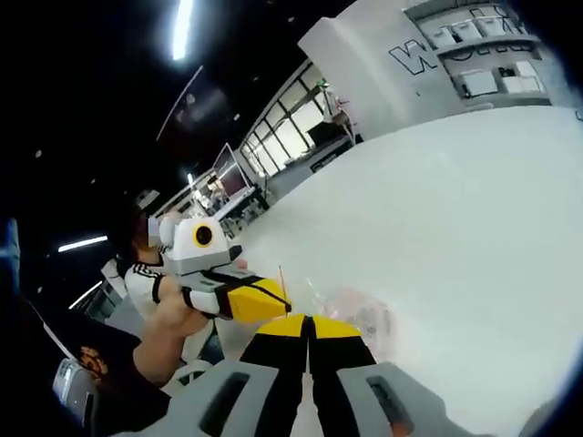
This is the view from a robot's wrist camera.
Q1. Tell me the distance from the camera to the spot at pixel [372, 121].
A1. Around 232.1 cm

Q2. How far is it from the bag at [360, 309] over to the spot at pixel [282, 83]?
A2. Around 461.3 cm

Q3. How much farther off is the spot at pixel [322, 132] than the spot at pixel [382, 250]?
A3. Around 314.8 cm

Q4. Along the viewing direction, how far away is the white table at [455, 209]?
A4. Around 21.0 cm

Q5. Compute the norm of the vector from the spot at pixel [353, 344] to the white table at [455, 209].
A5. Around 25.2 cm

